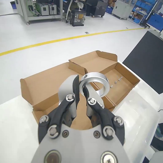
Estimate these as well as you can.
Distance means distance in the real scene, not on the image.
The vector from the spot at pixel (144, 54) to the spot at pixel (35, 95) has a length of 138.1 centimetres.
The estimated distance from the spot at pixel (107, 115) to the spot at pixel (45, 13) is 335.6 centimetres.
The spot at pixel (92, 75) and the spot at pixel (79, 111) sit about 32.5 centimetres from each other.
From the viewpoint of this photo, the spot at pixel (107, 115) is 7.4 centimetres away.
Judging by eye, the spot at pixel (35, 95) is 35.6 centimetres from the camera.
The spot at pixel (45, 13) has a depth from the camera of 225.7 centimetres.
